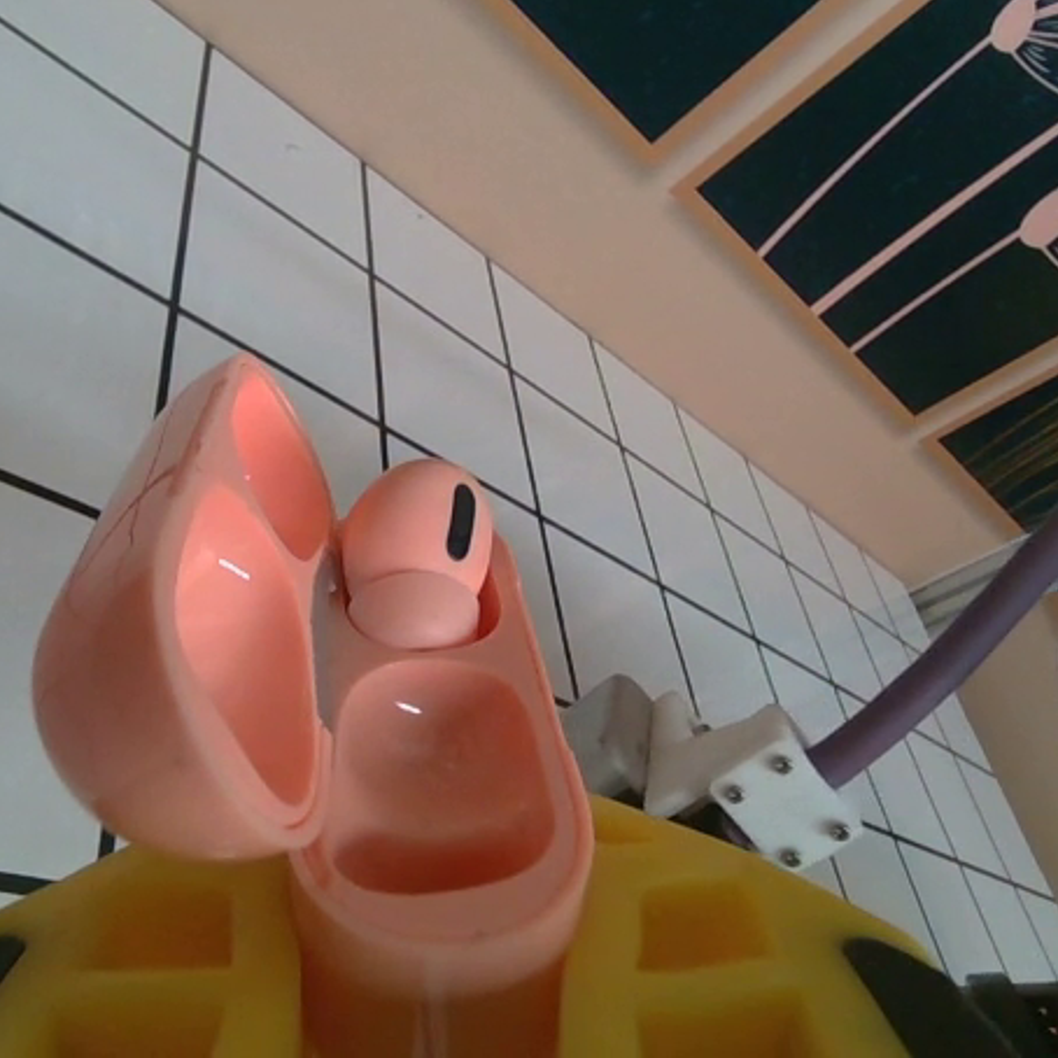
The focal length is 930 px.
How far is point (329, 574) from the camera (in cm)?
9.2
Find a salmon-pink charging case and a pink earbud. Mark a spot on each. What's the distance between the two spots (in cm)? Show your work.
Salmon-pink charging case: pixel (434, 823), depth ~ 7.1 cm
Pink earbud: pixel (418, 532), depth ~ 8.6 cm
Gap in the image plane ~ 2.2 cm
Depth gap = 8.6 - 7.1 = 1.5 cm
Straight-line distance = sqrt(gap in the image plane**2 + depth gap**2) = sqrt(2.2**2 + 1.5**2) = 2.7 cm
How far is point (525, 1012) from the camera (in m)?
0.060
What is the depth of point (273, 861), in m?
0.072
